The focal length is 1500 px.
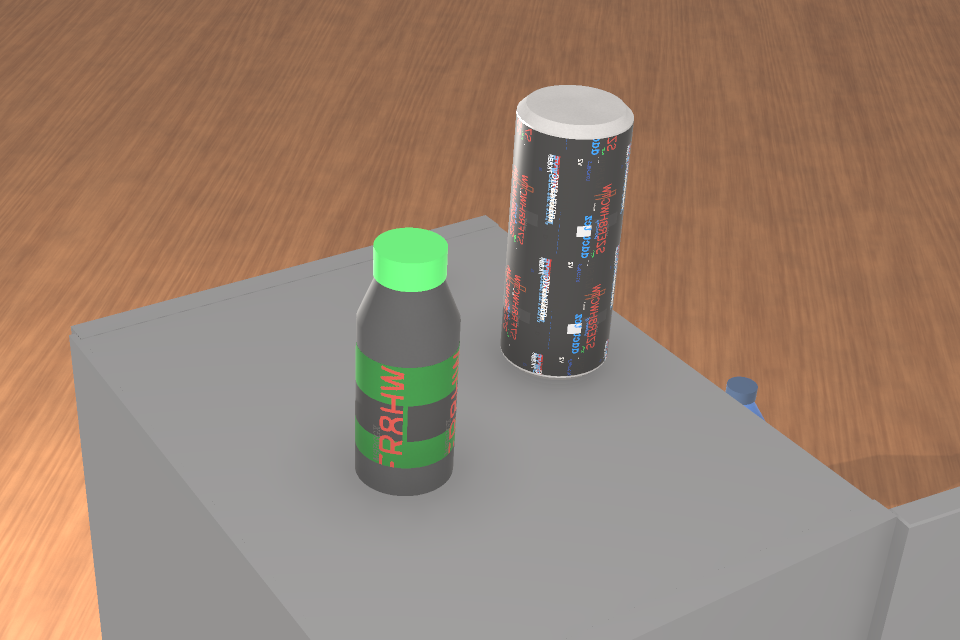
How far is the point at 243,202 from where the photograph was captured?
2069 millimetres

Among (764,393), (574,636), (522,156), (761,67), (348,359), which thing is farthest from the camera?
(761,67)

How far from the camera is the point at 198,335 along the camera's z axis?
744 mm

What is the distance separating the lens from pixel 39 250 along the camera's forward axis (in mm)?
1927

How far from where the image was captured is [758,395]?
1.727 metres

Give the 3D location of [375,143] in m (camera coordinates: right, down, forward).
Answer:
(-0.157, -0.265, 2.253)

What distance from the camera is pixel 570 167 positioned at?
662 millimetres

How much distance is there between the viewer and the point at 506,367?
0.733m

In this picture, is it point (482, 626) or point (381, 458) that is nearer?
point (482, 626)

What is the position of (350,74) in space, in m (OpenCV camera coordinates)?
(-0.213, -0.404, 2.475)

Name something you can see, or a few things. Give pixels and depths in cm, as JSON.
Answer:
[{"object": "bottle", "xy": [407, 366], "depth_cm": 60.9}]

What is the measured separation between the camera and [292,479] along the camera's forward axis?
650 millimetres

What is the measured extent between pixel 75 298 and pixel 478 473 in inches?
50.17

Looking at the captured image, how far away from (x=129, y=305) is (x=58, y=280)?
111mm

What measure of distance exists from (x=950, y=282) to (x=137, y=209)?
1089mm

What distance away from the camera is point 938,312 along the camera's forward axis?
1.909 meters

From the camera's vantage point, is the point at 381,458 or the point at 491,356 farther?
the point at 491,356

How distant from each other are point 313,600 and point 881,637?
0.264 metres
